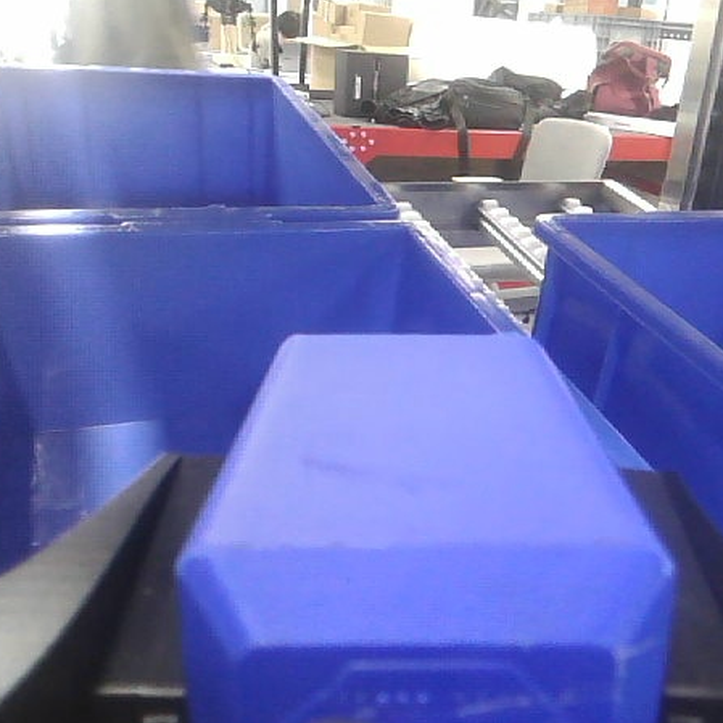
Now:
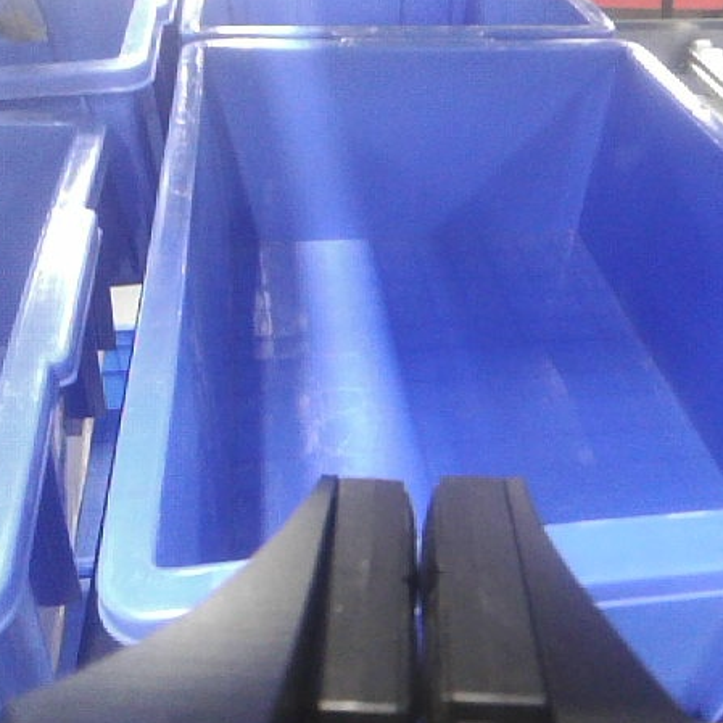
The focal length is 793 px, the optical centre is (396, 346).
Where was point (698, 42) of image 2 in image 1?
[485, 202]
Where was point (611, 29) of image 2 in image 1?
[396, 209]
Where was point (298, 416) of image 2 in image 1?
hidden
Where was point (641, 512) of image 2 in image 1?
hidden
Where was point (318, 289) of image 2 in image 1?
[103, 482]
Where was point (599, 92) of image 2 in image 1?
[388, 268]
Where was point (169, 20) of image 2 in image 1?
out of view
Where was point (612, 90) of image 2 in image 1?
[400, 266]
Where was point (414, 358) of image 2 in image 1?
hidden
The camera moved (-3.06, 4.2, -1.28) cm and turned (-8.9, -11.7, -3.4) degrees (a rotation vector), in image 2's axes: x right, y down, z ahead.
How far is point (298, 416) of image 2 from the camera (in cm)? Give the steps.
Match in image 1: hidden, so can't triangulate
Depth: about 52.9 cm
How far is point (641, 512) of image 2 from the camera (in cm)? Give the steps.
Match in image 1: hidden, so can't triangulate
Depth: about 48.0 cm
